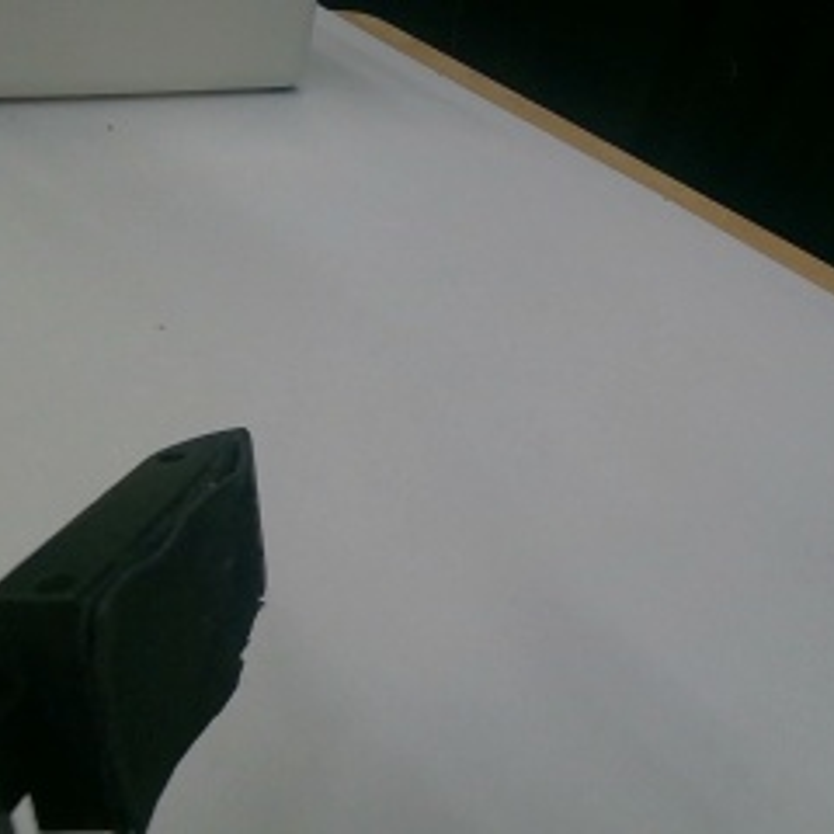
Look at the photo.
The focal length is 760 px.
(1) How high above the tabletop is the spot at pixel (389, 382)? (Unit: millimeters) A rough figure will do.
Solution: 0 millimetres
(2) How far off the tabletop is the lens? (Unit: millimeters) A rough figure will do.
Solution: 159 millimetres
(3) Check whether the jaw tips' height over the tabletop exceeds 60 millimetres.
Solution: Yes
